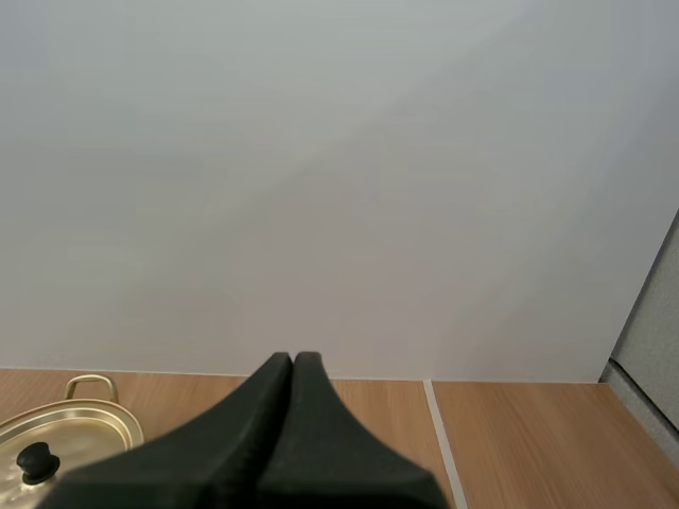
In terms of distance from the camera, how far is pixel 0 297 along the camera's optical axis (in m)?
0.52

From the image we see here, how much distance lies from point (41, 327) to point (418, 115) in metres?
0.55

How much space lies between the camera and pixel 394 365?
22.90 inches

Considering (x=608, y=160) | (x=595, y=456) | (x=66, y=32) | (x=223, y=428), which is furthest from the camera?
(x=595, y=456)

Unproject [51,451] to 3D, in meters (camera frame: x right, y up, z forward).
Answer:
(-0.275, -0.183, 0.385)

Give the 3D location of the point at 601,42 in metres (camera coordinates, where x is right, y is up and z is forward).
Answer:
(0.252, 0.210, 0.396)

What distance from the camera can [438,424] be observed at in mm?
526

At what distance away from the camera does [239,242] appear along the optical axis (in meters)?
0.48

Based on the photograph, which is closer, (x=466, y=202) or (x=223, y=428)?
(x=223, y=428)

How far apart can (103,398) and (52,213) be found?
24.7cm

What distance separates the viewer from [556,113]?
1.395 feet

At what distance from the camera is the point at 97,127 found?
41.9cm

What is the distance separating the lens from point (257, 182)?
1.481ft

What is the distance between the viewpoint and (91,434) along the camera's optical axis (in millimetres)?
410

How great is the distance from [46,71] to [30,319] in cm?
32.3

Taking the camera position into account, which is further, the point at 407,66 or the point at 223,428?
the point at 407,66

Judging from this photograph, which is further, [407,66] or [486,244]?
[486,244]

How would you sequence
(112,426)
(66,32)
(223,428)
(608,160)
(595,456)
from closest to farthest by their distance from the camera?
(223,428) < (66,32) < (112,426) < (608,160) < (595,456)

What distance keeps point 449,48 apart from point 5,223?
1.709 feet

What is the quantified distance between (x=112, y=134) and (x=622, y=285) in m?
0.63

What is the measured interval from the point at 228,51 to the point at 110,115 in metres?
0.14

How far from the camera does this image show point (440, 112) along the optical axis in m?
0.42

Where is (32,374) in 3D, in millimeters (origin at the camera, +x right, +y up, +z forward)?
(-430, -161, 565)
